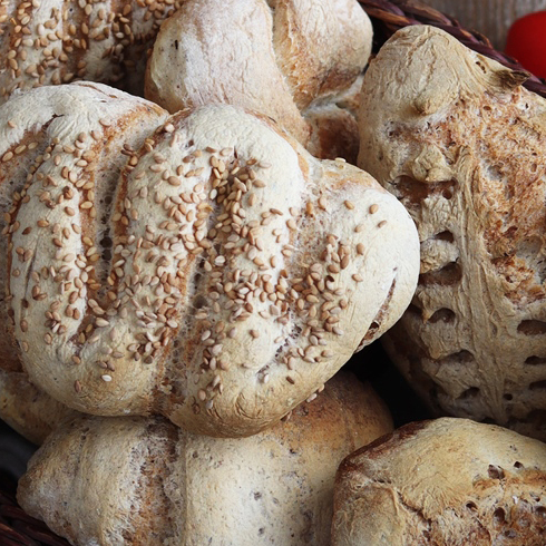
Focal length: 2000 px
How far away does the bread roll at column 490, row 234 sit from the point where this was shot? No need to be exact. 63cm
